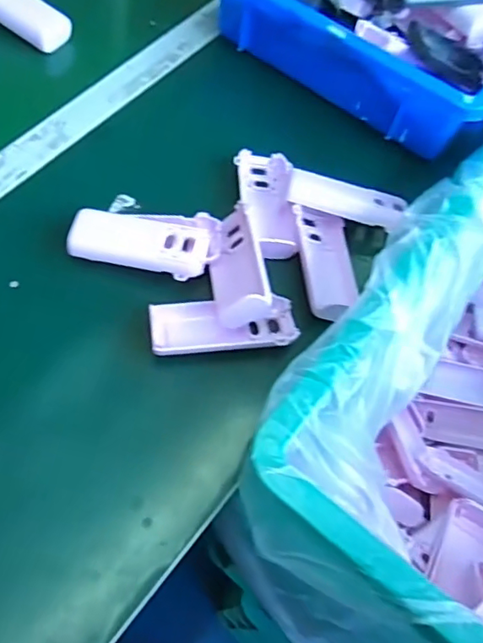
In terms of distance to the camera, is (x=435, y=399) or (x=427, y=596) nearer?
(x=427, y=596)

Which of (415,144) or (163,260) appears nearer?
(163,260)

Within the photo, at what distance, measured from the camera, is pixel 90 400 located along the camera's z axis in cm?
93.2

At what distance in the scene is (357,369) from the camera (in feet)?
1.150

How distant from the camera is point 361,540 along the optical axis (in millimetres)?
305

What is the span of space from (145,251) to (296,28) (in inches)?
10.16

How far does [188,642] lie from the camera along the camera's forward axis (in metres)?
0.966

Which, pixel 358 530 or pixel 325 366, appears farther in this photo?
pixel 325 366

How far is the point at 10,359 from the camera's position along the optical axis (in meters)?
0.852

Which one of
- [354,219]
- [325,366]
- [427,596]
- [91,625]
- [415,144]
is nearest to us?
[427,596]

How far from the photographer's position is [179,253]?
0.417 metres

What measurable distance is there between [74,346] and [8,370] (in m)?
0.113

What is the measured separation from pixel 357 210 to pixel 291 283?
0.087 metres

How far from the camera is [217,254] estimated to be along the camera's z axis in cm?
43.6

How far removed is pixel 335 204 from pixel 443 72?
0.141 metres

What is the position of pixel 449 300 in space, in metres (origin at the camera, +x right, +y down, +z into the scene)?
(0.140, -0.014, 0.405)

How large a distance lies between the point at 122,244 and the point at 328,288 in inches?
6.31

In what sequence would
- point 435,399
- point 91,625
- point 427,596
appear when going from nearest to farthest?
point 427,596, point 435,399, point 91,625

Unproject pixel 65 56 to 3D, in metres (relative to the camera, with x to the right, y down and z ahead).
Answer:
(-0.185, -0.277, 0.568)

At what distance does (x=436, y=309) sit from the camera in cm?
40.6

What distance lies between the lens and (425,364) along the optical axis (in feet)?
1.369

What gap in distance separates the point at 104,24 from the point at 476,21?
681 millimetres

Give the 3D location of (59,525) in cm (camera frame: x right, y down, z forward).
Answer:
(-31.0, 34.7, 91.2)
